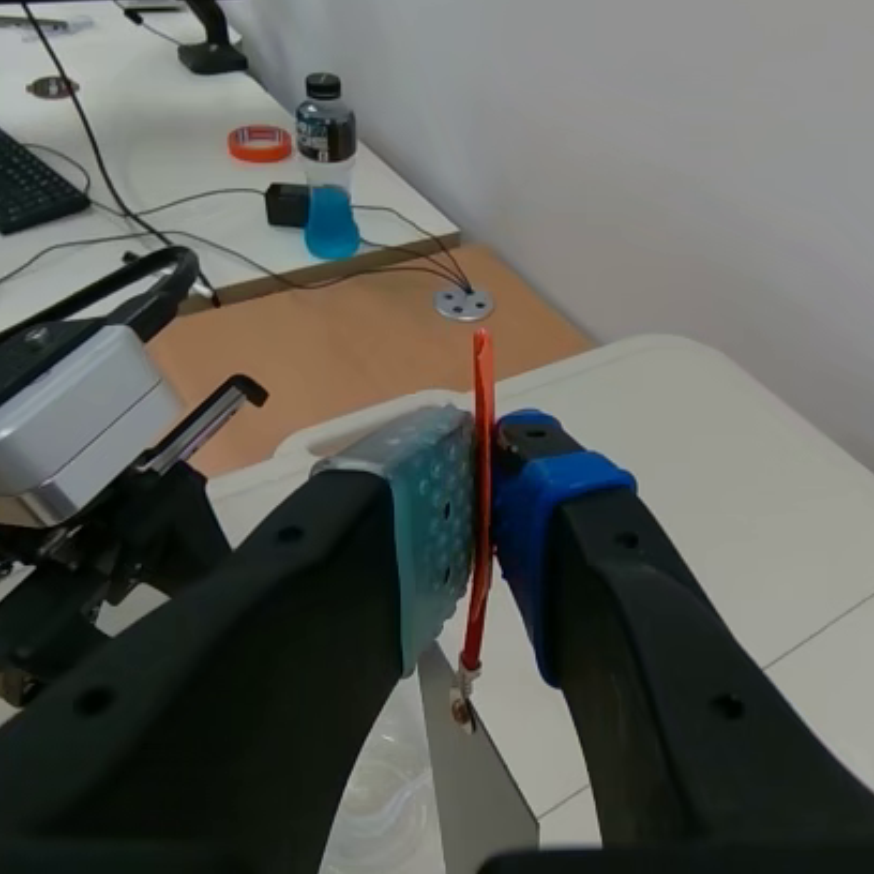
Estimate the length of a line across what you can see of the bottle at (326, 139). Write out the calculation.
Real span ≈ 22.7 cm
Opposite edges: (324, 73), (331, 257)
Span in the image = √((331 − 324)² + (257 − 73)²) = 184 px
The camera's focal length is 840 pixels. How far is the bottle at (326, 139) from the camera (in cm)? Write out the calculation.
Distance = focal length × real span / span in the image = 840 × 22.7 / 184 = 103.6 cm
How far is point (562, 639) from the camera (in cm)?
10.1
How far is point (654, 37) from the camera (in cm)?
79.5
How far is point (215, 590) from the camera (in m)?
0.078
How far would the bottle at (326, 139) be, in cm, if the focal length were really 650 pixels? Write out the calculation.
Distance = focal length × real span / span in the image = 650 × 22.7 / 184 = 80.2 cm
